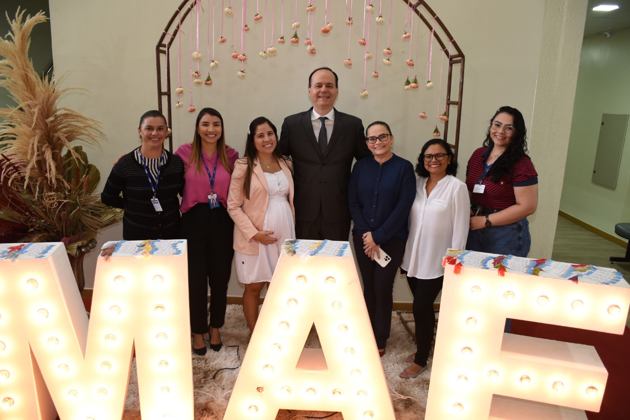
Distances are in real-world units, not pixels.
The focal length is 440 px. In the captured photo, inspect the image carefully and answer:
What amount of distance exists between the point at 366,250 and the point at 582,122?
21.0ft

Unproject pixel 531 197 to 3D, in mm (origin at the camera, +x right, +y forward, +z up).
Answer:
(1201, 2467, 68)

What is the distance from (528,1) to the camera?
3277mm

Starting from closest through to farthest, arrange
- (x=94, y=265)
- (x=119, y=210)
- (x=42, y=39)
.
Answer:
(x=119, y=210) → (x=94, y=265) → (x=42, y=39)

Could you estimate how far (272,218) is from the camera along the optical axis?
2.81 meters

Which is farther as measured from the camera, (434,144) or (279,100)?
(279,100)

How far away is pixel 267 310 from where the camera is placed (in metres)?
1.92

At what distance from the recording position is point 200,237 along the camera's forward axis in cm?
281

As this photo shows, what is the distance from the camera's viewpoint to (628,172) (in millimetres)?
6094

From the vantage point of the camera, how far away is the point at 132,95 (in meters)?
3.46

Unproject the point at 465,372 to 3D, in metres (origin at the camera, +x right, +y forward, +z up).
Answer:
(0.62, 1.84, -0.67)

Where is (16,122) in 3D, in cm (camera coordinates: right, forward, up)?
(-186, 277, 55)

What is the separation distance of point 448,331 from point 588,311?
1.72ft

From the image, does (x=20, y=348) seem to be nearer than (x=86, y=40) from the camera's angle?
Yes

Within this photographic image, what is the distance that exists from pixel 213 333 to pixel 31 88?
75.2 inches

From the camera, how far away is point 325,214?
2.95 meters

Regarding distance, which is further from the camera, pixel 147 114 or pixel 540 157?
pixel 540 157

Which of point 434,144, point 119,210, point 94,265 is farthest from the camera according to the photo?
point 94,265

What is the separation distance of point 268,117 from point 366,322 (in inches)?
82.4

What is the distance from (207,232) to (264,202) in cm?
41

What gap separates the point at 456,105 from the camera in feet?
11.2

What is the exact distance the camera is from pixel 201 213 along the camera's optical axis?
110 inches

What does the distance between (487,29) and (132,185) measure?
2745 millimetres
